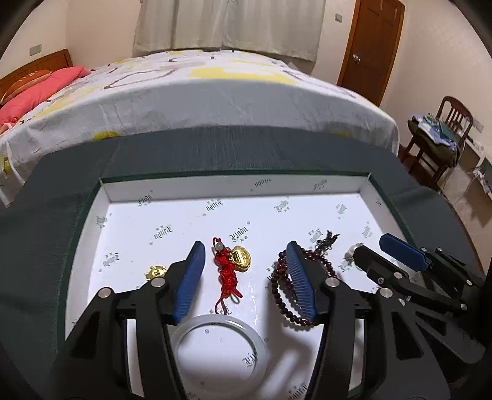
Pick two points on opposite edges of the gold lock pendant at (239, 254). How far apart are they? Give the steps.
Actual size ~ 2.3 cm
Edge pixels: (236, 245), (246, 270)
Size in pixels = sqrt((246 - 236)**2 + (270 - 245)**2) = 27 px
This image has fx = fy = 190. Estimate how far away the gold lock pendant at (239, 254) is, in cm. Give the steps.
Distance from the camera = focal length * actual size / size in pixels = 190 * 2.3 / 27 = 16.2 cm
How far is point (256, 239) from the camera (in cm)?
17.2
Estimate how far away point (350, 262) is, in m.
0.162
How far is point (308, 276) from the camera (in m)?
0.083
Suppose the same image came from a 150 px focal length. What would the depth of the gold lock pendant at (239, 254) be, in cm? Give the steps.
Distance from the camera = focal length * actual size / size in pixels = 150 * 2.3 / 27 = 12.8 cm
